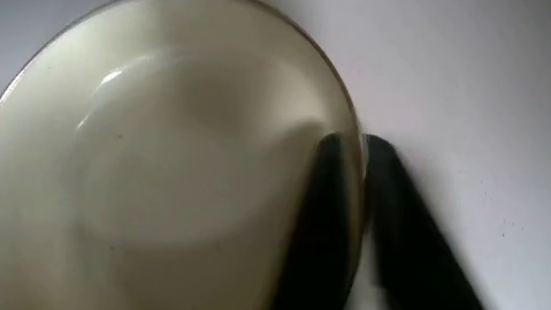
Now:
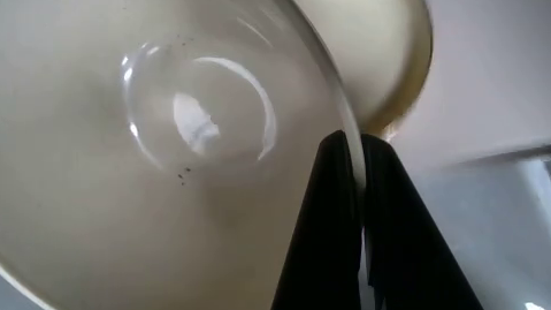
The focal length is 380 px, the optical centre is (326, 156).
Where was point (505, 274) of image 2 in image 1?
out of view
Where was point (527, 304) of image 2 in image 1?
out of view
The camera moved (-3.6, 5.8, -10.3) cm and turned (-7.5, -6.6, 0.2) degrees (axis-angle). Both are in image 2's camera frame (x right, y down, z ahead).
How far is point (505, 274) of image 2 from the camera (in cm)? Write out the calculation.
Match in image 1: out of view, so can't triangulate
Depth ≈ 60.0 cm
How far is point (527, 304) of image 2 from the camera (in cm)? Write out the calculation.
Match in image 1: out of view, so can't triangulate
Depth ≈ 58.8 cm
